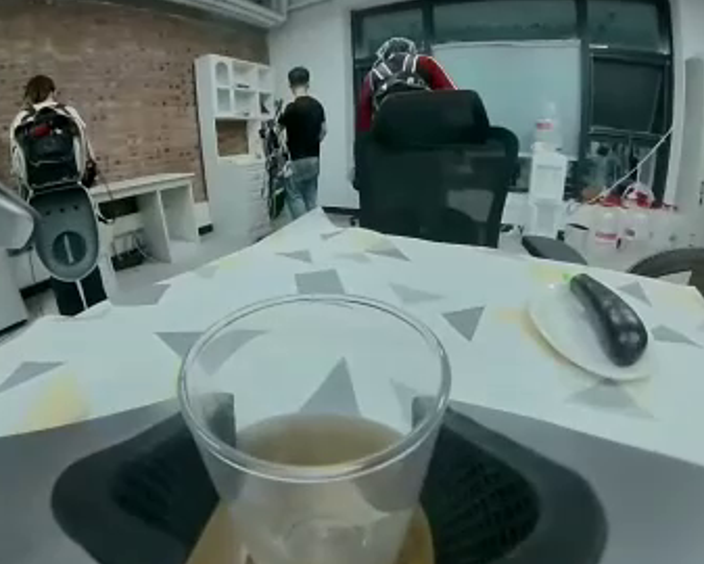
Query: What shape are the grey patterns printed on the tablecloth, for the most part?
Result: Mostly triangles
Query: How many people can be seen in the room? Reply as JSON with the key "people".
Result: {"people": 3}
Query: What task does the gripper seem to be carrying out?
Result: Holding or moving a glass of liquid
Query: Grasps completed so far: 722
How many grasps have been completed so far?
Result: So far, 722 grasps have been completed.
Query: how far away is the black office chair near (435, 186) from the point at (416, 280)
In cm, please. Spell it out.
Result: fifty-nine centimetres
